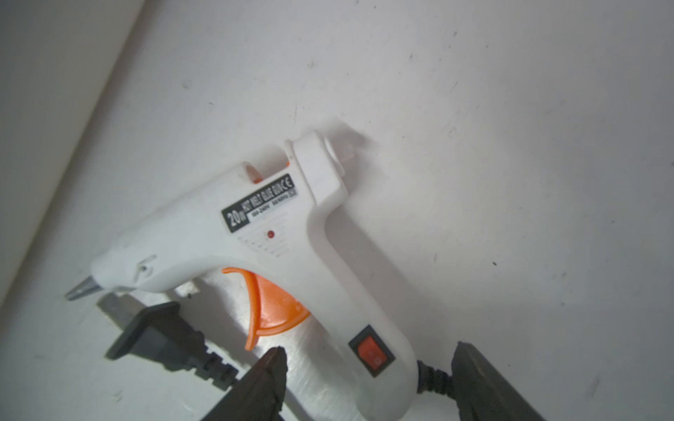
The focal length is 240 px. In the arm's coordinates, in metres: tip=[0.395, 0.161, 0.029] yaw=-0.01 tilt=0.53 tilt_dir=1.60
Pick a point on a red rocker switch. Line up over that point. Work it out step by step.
Red rocker switch: pixel (372, 351)
Where the gripper would land: (355, 351)
Offset right in the image ≈ 0.006 m
Offset up in the image ≈ 0.002 m
Image right, in the arm's axes = (cos(yaw), sin(yaw)) = (cos(-0.01), sin(-0.01)) = (1.000, -0.010)
Image up, in the arm's axes = (-sin(yaw), cos(yaw)) = (0.010, 1.000)
Move = offset right × image right + offset up × image up = 0.006 × (1.000, -0.010) + 0.002 × (0.010, 1.000) = (0.006, 0.002) m
Target = tip + move = (0.395, 0.161) + (0.006, 0.002) = (0.401, 0.163) m
Distance to move = √(0.006² + 0.002²) = 0.006 m
Lined up to begin with (within 0.02 m)? 0.006 < 0.02, so yes
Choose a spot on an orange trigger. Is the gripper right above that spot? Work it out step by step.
Orange trigger: pixel (272, 306)
Where the gripper would land: (355, 351)
Offset right in the image ≈ -0.038 m
Offset up in the image ≈ 0.012 m
Image right, in the arm's axes = (cos(yaw), sin(yaw)) = (cos(-0.01), sin(-0.01)) = (1.000, -0.010)
Image up, in the arm's axes = (-sin(yaw), cos(yaw)) = (0.010, 1.000)
Move = offset right × image right + offset up × image up = -0.038 × (1.000, -0.010) + 0.012 × (0.010, 1.000) = (-0.038, 0.012) m
Target = tip + move = (0.395, 0.161) + (-0.038, 0.012) = (0.357, 0.173) m
Distance to move = √((-0.038)² + 0.012²) = 0.040 m
Lined up (within 0.02 m)? 0.040 ≥ 0.02, so no
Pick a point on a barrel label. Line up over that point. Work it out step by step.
Barrel label: pixel (258, 204)
Where the gripper would land: (355, 351)
Offset right in the image ≈ -0.037 m
Offset up in the image ≈ 0.054 m
Image right, in the arm's axes = (cos(yaw), sin(yaw)) = (cos(-0.01), sin(-0.01)) = (1.000, -0.010)
Image up, in the arm's axes = (-sin(yaw), cos(yaw)) = (0.010, 1.000)
Move = offset right × image right + offset up × image up = -0.037 × (1.000, -0.010) + 0.054 × (0.010, 1.000) = (-0.036, 0.054) m
Target = tip + move = (0.395, 0.161) + (-0.036, 0.054) = (0.359, 0.215) m
Distance to move = √((-0.036)² + 0.054²) = 0.065 m
Lined up to begin with (within 0.02 m)? 0.065 ≥ 0.02, so no
